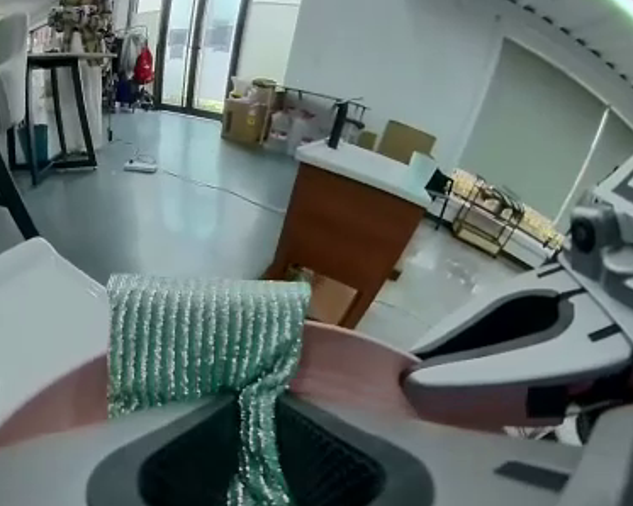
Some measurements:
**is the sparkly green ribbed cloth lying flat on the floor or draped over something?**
it's draped over the pink edge in front of the gripper.

**What is the direct line distance between pixel <138, 255> and pixel <204, 365> in millimetres?**
About 939 mm, straight-line.

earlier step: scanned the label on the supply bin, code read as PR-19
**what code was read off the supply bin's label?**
the code on the supply bin was PR-19.

**What's nearer the camera in this picture, the spot at pixel <367, 365> or the scrubber at pixel <211, 340>?**
Pretty sure it's the scrubber.

**How far away does pixel <445, 109> sit from the point where this was shot in millimetres?**
About 2801 mm.

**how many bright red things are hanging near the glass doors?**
just one

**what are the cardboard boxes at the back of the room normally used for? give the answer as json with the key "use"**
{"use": "storing or carrying things"}

**Find the difference in distance from the camera, pixel <406, 403> versus pixel <211, 348>. Answer in millimetres.**
It's 36 mm farther away.

